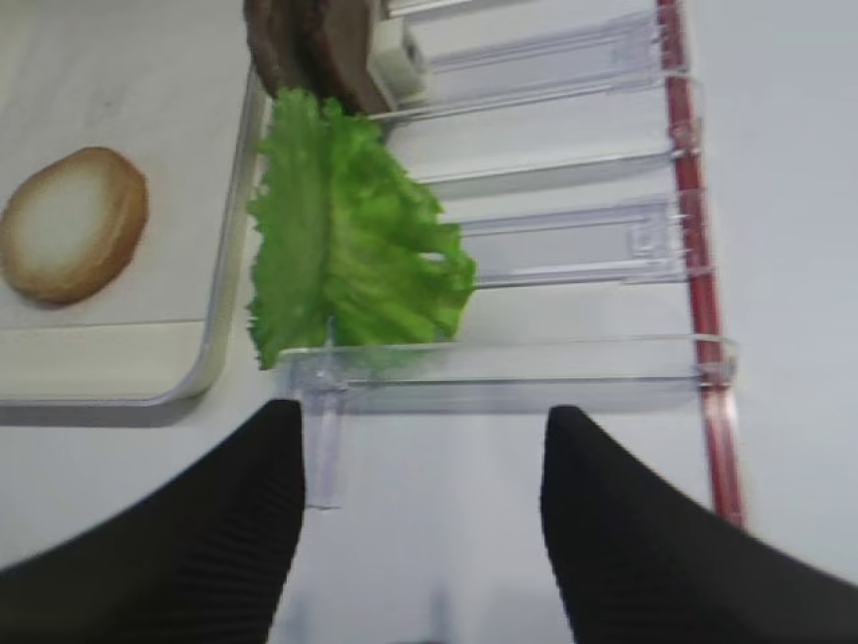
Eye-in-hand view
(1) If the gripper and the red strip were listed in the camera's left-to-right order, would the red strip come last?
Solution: Yes.
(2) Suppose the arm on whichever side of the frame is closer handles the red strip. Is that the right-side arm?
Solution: Yes.
